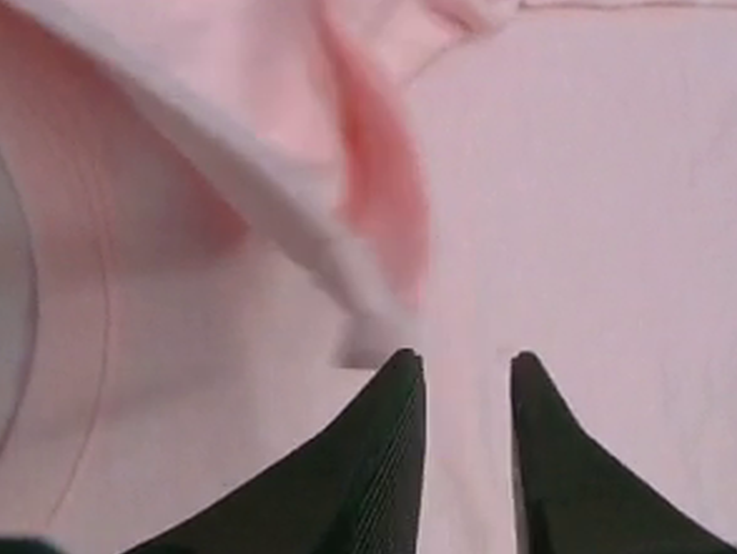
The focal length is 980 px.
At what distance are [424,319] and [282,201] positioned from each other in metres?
0.069

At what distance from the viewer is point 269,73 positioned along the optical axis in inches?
9.33

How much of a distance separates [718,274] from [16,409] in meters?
0.249

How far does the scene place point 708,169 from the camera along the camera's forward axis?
35.6 cm

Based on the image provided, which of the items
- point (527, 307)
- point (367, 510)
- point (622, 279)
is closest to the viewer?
point (367, 510)

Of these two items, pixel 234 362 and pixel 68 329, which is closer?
pixel 68 329

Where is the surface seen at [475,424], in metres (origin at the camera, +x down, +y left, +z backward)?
(0.044, -0.033, -0.294)

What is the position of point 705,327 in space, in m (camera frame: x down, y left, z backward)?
(0.019, -0.126, -0.354)

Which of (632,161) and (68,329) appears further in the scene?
(632,161)

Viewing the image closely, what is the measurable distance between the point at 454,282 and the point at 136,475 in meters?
0.105

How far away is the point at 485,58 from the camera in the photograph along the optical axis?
298 millimetres

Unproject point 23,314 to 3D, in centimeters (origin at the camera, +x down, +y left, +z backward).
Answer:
(0.8, 7.4, -22.5)

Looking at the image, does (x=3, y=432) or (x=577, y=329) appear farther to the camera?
(x=577, y=329)

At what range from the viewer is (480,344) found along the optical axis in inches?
11.63

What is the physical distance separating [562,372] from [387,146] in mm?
107

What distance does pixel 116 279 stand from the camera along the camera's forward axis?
234 mm

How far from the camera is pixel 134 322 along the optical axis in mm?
236

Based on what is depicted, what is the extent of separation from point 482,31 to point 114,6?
118 millimetres

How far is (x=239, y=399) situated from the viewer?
25.2 centimetres

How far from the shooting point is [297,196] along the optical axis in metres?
0.230

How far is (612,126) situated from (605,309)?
0.063 meters

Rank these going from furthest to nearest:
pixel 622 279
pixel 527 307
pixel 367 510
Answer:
pixel 622 279, pixel 527 307, pixel 367 510

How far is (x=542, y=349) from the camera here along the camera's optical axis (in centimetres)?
31.0
